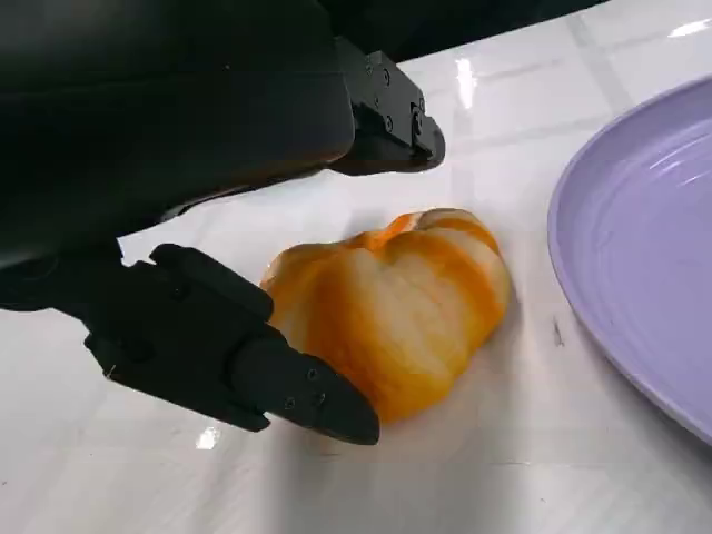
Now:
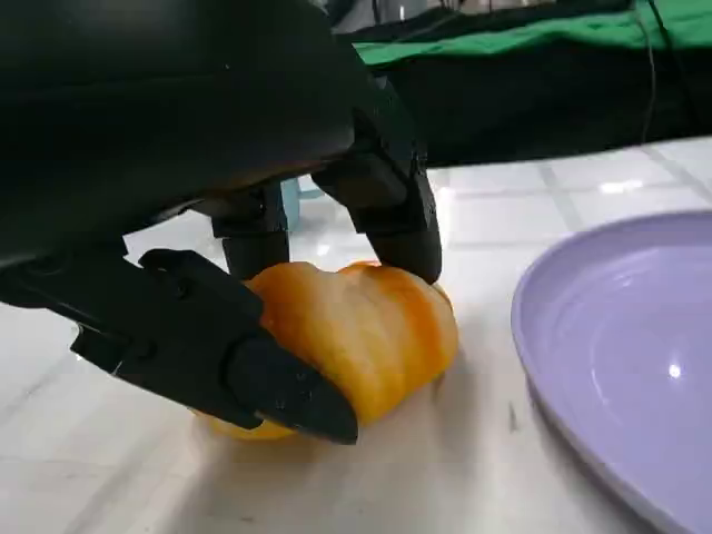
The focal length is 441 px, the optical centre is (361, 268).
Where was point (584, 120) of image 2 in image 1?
out of view
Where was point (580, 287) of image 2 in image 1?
[620, 181]
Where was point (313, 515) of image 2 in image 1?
[379, 449]
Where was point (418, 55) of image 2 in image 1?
out of view
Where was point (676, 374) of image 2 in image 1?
out of view
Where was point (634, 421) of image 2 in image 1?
[680, 324]
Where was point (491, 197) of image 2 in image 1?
[515, 75]
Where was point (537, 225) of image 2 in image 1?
[570, 103]
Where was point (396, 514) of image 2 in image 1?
[453, 441]
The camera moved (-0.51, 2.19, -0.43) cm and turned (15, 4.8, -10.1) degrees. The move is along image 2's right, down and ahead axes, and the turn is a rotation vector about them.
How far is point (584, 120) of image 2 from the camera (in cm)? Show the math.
Match in image 1: out of view, so can't triangulate
Depth by eye: about 56.9 cm
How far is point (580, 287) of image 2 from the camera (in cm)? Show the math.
Match in image 1: (620, 181)
Lens distortion: small
With the camera's turn undone = (620, 181) rotated by (-15, -4.8, 10.1) degrees = (572, 340)
Disparity in y = 340 - 287 = 53 px
Pixels from centre = 340 - 268 = 72 px
Depth = (focal length * move down - pixels from centre * move ahead) / disparity = (441 * 2.19 - 72 * (-0.43)) / 53 = (965.79 - (-30.96)) / 53 = 996.75 / 53 = 18.8 cm
